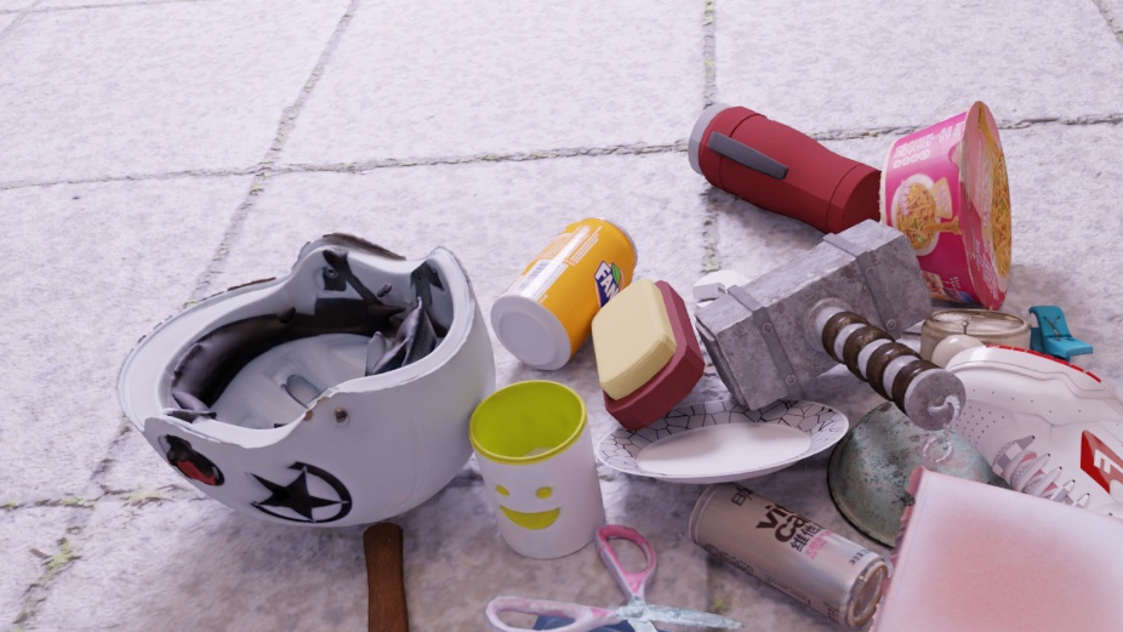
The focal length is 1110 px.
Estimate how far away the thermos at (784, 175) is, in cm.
108.6
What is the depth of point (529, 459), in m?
0.764
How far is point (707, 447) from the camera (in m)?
0.828
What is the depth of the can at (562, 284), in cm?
98.2
